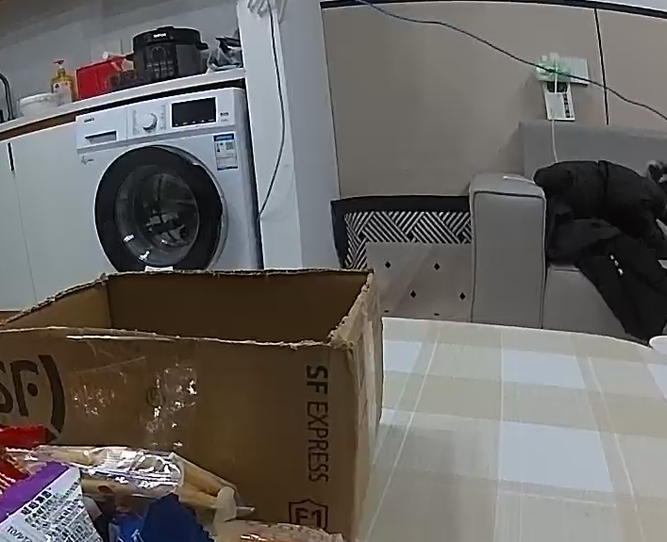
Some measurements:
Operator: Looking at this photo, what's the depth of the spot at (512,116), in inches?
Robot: about 91.5 inches
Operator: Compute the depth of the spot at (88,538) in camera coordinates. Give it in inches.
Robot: about 6.5 inches
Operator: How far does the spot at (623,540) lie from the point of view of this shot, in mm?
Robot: about 283 millimetres
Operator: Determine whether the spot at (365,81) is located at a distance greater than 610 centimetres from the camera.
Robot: no
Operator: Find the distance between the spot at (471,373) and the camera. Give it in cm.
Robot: about 52.5 centimetres
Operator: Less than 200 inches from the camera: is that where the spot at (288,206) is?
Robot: yes
